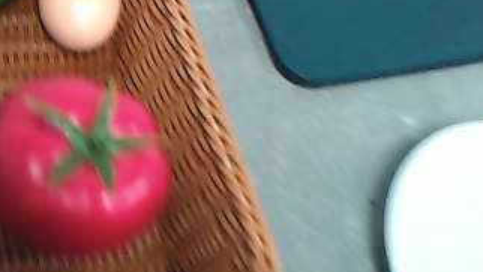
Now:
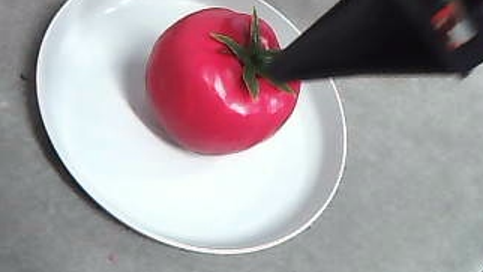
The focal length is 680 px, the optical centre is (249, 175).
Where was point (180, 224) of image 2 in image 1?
out of view
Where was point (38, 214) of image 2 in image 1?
out of view
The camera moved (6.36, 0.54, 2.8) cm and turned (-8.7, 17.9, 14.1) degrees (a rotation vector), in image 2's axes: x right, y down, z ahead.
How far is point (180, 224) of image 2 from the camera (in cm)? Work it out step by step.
In image 1: out of view, so can't triangulate
Depth: about 37.0 cm
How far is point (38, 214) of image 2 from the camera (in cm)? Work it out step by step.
In image 1: out of view, so can't triangulate
Depth: about 34.2 cm
